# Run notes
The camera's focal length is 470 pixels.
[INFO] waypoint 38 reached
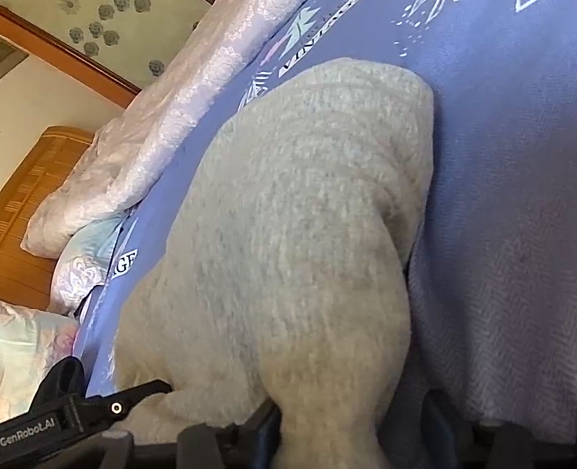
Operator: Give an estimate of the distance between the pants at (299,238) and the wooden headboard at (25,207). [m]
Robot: 1.766
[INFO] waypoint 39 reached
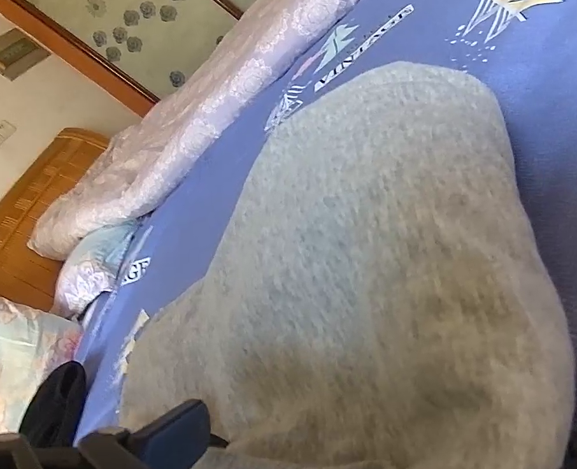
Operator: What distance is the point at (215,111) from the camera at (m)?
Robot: 0.970
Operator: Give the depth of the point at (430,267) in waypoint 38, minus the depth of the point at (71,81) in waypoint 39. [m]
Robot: -2.075
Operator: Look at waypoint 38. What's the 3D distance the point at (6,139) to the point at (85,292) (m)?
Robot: 1.172
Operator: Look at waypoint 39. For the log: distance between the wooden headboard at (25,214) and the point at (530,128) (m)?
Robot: 1.716
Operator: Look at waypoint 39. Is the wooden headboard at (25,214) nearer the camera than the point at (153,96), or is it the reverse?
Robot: wooden headboard at (25,214)
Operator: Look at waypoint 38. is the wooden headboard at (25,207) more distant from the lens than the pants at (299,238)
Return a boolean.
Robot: true
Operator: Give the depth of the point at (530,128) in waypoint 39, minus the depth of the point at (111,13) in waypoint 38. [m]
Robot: -1.957
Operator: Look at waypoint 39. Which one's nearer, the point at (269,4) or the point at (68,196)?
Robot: point at (269,4)
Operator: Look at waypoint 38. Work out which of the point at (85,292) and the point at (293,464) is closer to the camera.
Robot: point at (293,464)
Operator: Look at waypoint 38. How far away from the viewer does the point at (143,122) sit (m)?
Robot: 1.450
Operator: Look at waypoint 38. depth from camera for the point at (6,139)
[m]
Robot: 1.825
